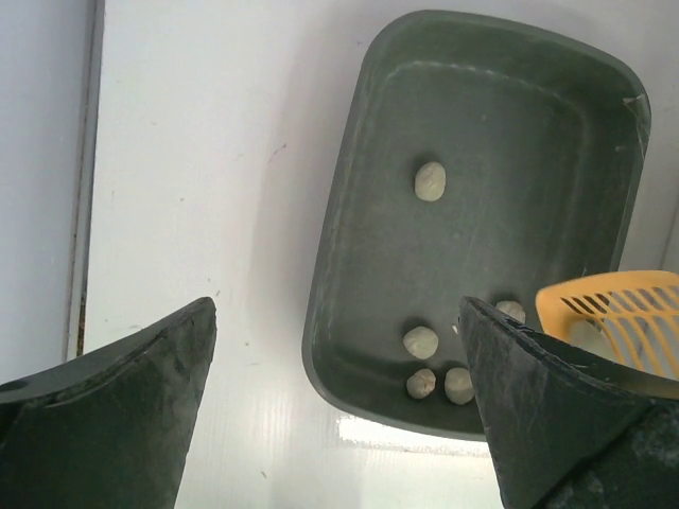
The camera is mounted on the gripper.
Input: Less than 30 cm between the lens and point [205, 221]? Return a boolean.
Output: False
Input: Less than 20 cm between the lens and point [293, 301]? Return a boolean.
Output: False
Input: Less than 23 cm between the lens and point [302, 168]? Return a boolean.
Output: False
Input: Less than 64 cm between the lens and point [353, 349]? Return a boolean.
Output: True
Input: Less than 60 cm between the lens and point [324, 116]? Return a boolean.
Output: True
